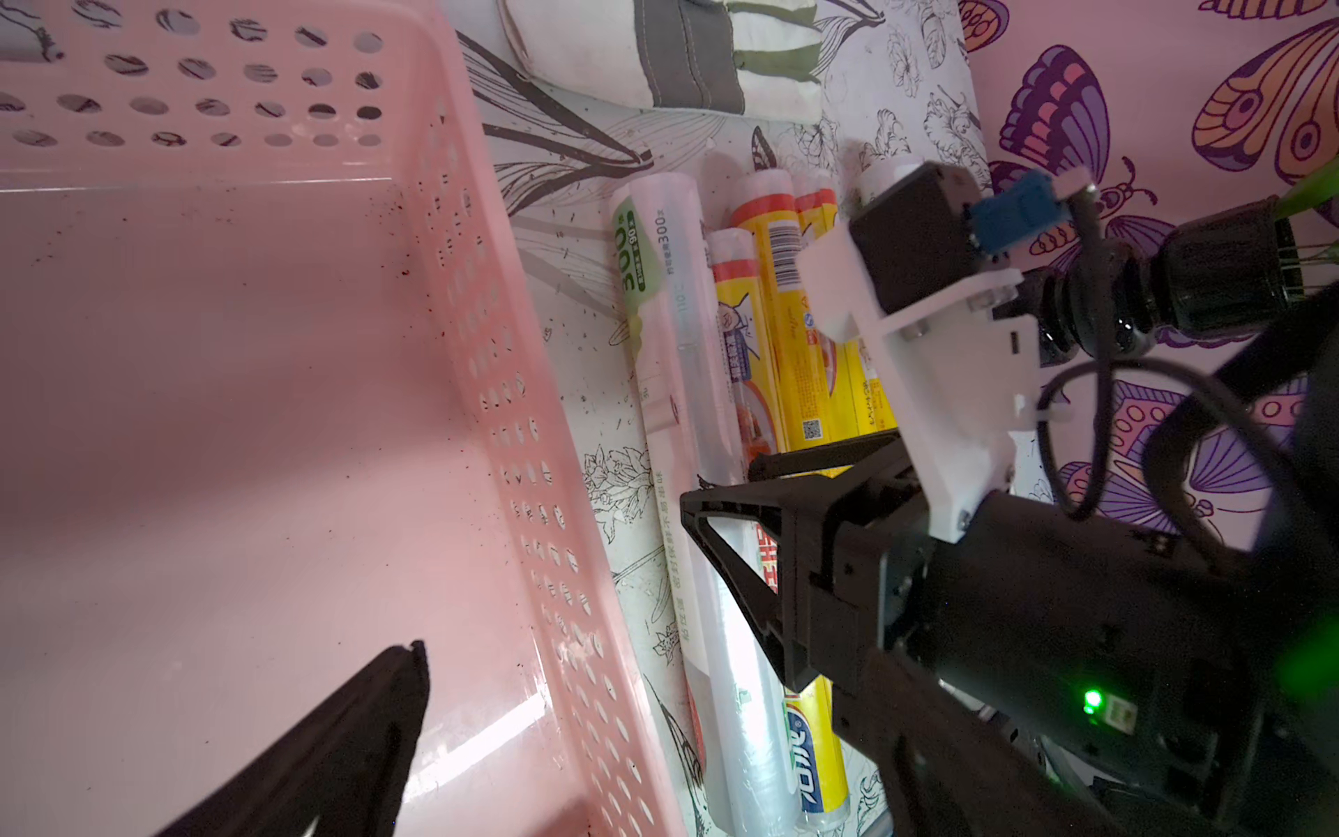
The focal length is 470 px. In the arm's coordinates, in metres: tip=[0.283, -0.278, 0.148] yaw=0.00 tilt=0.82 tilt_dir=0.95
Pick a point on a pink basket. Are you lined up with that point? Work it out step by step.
Pink basket: pixel (290, 469)
Going straight down, the gripper lands at: (491, 579)
Gap right in the picture ≈ -0.075 m
Gap up in the picture ≈ 0.044 m
Picture right, in the arm's axes = (cos(yaw), sin(yaw)) = (cos(0.00), sin(0.00)) = (1.000, 0.000)
Picture up, in the arm's axes = (-sin(yaw), cos(yaw)) = (0.000, 1.000)
Move = gap right × picture right + gap up × picture up = -0.075 × (1.000, 0.000) + 0.044 × (0.000, 1.000) = (-0.075, 0.044) m
New position = tip + move = (0.283, -0.278) + (-0.075, 0.044) = (0.208, -0.234) m
Length of the move = √((-0.075)² + 0.044²) = 0.087 m
Lined up (within 0.02 m)? 0.087 ≥ 0.02, so no
